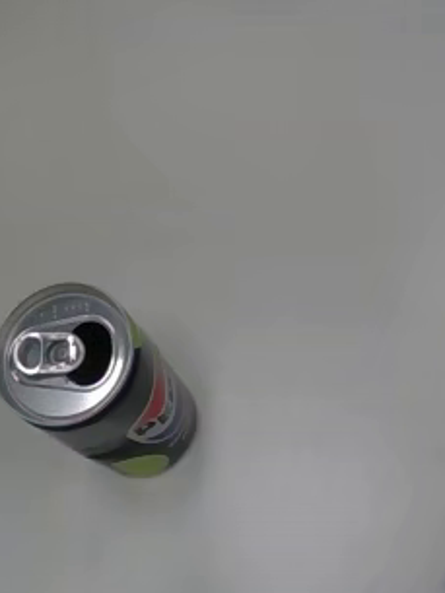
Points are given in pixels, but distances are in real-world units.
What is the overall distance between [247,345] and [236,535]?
88 mm

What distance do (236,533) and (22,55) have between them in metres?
0.30

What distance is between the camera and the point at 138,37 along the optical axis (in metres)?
0.44

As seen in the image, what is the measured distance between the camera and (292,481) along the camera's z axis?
1.084ft

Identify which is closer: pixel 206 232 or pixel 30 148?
pixel 206 232

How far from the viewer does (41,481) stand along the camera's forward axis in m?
0.35

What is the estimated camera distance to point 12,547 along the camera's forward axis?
1.121ft

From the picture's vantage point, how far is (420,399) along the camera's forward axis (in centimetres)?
33.4

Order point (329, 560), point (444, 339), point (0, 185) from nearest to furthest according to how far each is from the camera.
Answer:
1. point (329, 560)
2. point (444, 339)
3. point (0, 185)

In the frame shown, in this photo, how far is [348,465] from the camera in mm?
329

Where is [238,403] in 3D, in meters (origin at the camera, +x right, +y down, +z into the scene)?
(0.007, 0.049, 0.348)

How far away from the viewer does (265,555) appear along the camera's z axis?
0.32 metres

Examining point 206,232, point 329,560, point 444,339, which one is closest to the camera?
point 329,560

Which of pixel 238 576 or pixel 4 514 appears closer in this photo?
pixel 238 576

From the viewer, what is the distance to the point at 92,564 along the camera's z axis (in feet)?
1.09

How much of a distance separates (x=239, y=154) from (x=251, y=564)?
0.20 m

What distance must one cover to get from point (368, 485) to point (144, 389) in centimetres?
11.6

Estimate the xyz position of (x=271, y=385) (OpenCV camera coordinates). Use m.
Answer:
(0.022, 0.041, 0.349)

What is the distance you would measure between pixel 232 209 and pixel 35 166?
115 millimetres

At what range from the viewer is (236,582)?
318 mm

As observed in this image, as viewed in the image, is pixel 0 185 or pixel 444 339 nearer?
pixel 444 339

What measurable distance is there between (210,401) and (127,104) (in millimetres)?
176

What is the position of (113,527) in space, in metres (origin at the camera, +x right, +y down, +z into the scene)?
(-0.049, 0.105, 0.337)
